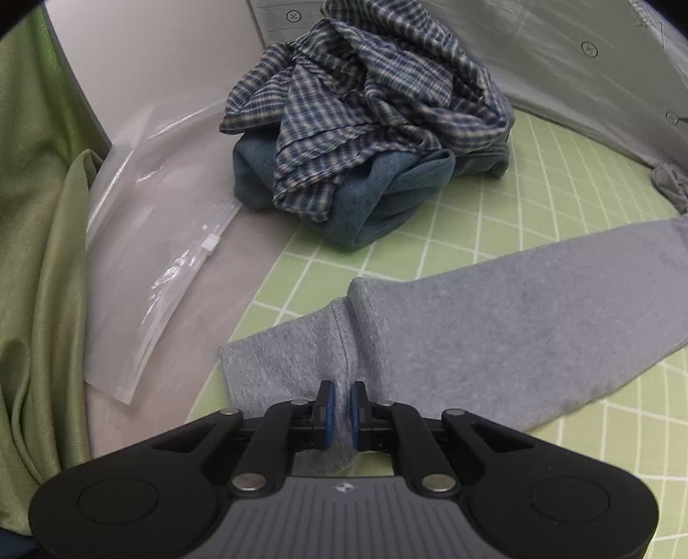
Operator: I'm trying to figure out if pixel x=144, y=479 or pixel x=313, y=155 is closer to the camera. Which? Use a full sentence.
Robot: Comparing pixel x=144, y=479 and pixel x=313, y=155, the smaller distance from the camera belongs to pixel x=144, y=479.
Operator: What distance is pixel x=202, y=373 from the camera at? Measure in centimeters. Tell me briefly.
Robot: The range from the camera to pixel x=202, y=373 is 18.4 cm.
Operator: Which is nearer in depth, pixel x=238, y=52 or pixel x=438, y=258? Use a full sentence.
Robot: Of pixel x=438, y=258 and pixel x=238, y=52, the one nearer the lens is pixel x=438, y=258.
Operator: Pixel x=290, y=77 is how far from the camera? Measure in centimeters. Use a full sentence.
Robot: Relative to the camera, pixel x=290, y=77 sits at a depth of 23.1 cm.
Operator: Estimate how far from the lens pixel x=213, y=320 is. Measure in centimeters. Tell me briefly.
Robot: The image puts pixel x=213, y=320 at a depth of 20.6 cm.
